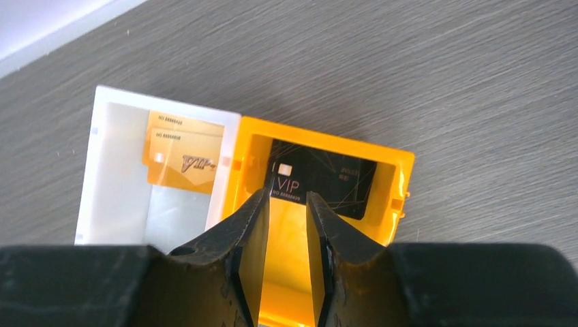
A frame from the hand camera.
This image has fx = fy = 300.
From the camera's viewpoint, would 'go left of the orange-tan card at (184, 160)' be a good hint for finding the black VIP card at (320, 178)?
(1) no (2) yes
-> (1)
If you cut out the orange-tan card at (184, 160) and the black VIP card at (320, 178) and pasted them in a row keeping their left-to-right order, which would be leftmost, the orange-tan card at (184, 160) or the black VIP card at (320, 178)?
(1) the orange-tan card (2) the black VIP card
-> (1)
